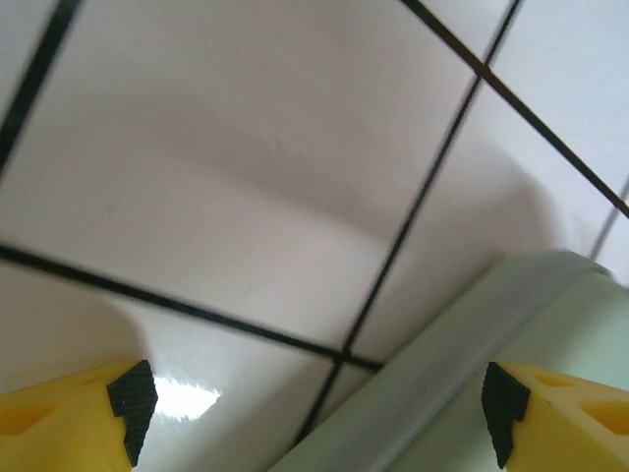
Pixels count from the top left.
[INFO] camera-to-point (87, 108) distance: 8 cm.
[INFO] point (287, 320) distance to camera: 11 cm.
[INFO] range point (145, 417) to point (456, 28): 13 cm.
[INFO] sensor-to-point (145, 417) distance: 9 cm.
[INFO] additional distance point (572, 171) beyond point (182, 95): 6 cm.
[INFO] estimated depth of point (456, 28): 11 cm.
